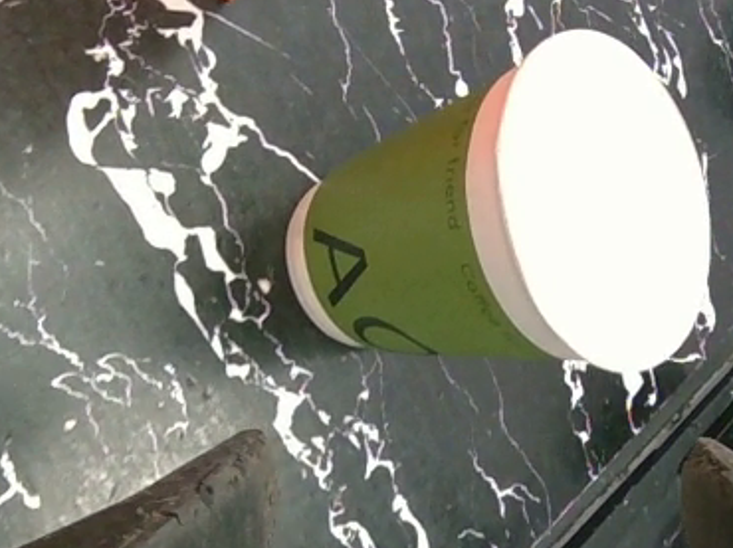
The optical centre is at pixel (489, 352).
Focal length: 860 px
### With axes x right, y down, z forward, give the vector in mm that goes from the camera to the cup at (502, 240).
(3, -25, 193)

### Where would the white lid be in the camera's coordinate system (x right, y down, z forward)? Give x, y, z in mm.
(26, -50, 213)

